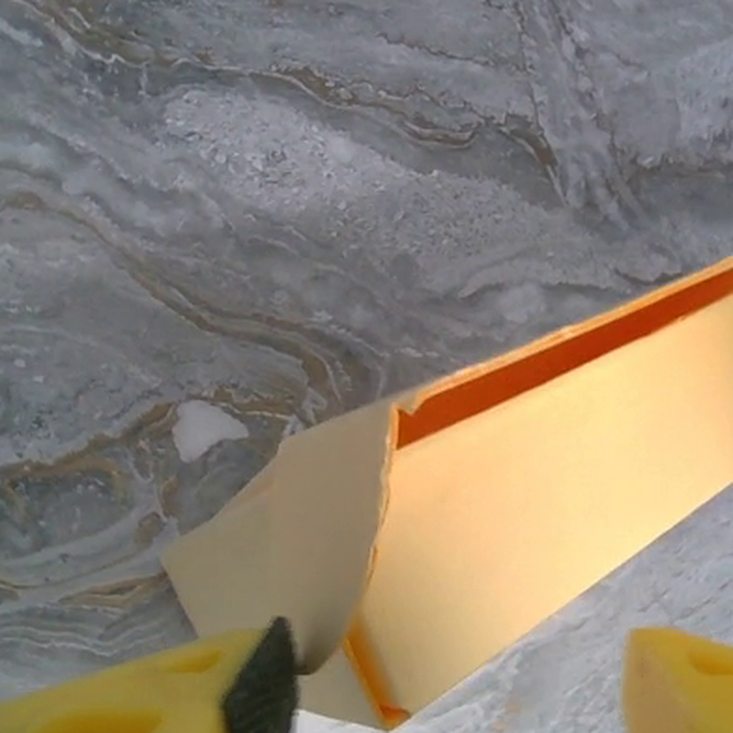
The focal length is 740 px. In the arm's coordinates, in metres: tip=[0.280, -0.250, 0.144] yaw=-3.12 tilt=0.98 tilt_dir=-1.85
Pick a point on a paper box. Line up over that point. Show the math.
Paper box: at (427, 522)
Where the gripper would land: (394, 683)
Error right in the picture ≈ 0.004 m
Error up in the picture ≈ 0.025 m
Picture right, in the arm's axes = (cos(yaw), sin(yaw)) = (cos(-3.12), sin(-3.12)) = (-1.000, -0.022)
Picture up, in the arm's axes = (-sin(yaw), cos(yaw)) = (0.022, -1.000)
Move = error right * picture right + error up * picture up = 0.004 * (-1.000, -0.022) + 0.025 * (0.022, -1.000) = (-0.003, -0.025) m
Goal = tip + move = (0.280, -0.250) + (-0.003, -0.025) = (0.277, -0.275) m
Distance to move = sqrt((-0.003)^2 + (-0.025)^2) = 0.025 m
Lined up before moving (within 0.02 m)? 0.025 >= 0.02, so no
